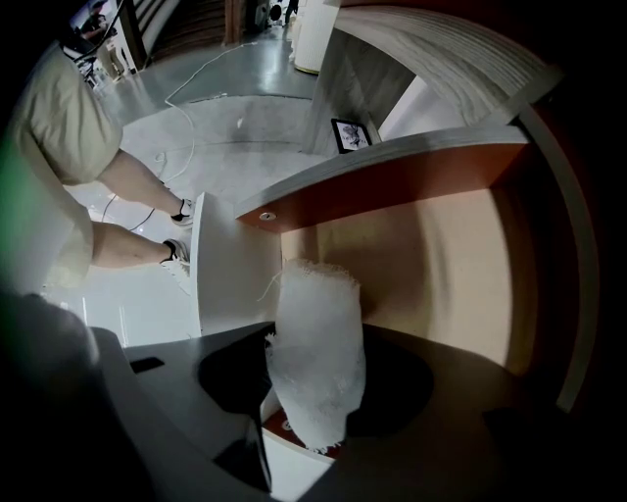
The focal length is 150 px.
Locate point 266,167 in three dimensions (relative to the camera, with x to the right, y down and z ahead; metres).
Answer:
(-0.261, -0.441, 0.708)

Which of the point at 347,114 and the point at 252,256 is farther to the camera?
the point at 347,114

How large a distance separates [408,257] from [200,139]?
3.689 ft

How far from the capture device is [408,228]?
0.093 metres

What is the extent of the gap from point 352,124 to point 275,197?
707 millimetres

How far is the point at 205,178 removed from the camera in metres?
0.629

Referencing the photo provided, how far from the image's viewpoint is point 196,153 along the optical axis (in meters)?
0.641

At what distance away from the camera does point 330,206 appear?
3.89 inches

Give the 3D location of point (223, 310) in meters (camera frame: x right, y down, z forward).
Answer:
(-0.059, 0.039, 0.082)

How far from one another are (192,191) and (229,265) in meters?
0.831

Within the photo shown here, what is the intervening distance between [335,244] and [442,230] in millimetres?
80

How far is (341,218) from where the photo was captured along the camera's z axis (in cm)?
11.8

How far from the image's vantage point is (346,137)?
0.496 metres

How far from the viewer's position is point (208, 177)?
2.077 feet

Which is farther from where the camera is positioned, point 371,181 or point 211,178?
point 211,178

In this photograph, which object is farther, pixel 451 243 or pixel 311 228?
pixel 311 228

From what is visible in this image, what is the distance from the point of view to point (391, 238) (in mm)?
99
